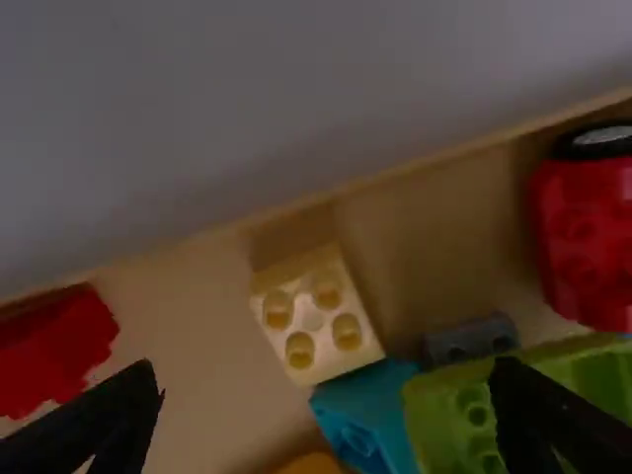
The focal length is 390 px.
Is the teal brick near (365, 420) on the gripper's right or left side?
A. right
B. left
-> A
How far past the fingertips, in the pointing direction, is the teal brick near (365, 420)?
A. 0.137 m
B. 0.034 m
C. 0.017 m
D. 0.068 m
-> C
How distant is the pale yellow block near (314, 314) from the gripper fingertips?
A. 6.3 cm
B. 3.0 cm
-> B
